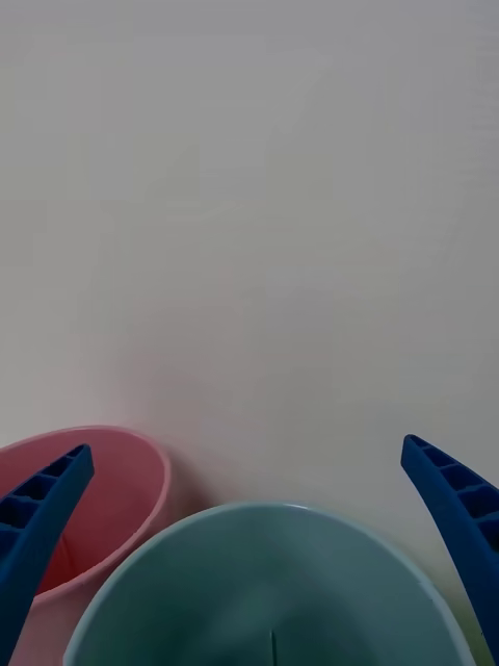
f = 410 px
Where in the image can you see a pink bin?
column 114, row 501

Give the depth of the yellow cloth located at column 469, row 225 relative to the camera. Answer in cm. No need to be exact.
Not visible.

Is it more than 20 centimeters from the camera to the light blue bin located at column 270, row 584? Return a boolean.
True

